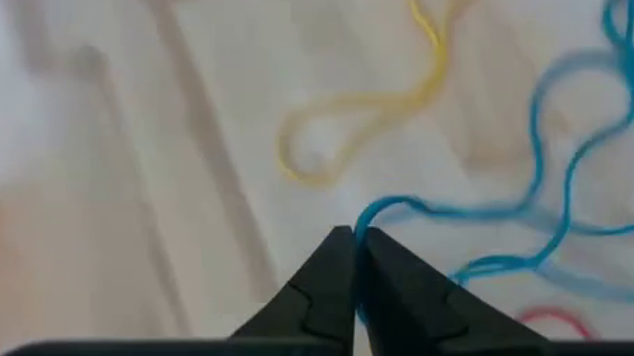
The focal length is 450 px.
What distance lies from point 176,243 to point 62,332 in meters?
0.065

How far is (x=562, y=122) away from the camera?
180 millimetres

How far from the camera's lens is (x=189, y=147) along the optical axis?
20.9cm

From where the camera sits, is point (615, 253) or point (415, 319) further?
point (615, 253)

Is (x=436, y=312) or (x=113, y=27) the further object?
(x=113, y=27)

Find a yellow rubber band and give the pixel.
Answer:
(426, 92)

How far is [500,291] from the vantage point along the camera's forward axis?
17.1 cm

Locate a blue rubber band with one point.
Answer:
[564, 134]

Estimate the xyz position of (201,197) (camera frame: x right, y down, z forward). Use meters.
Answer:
(-0.051, 0.009, 0.202)

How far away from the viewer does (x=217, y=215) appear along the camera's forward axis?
0.653 ft

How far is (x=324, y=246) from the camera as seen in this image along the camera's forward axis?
9.4cm

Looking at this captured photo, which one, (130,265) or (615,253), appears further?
(130,265)

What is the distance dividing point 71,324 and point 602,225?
0.733 ft

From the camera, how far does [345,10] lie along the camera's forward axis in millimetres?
209

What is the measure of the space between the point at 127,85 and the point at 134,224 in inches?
2.74

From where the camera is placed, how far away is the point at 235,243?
19.5 cm

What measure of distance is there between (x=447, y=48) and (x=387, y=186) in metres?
0.067

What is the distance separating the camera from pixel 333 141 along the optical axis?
197 mm

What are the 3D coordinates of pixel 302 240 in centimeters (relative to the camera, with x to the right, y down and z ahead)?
(-0.6, 2.6, 19.0)
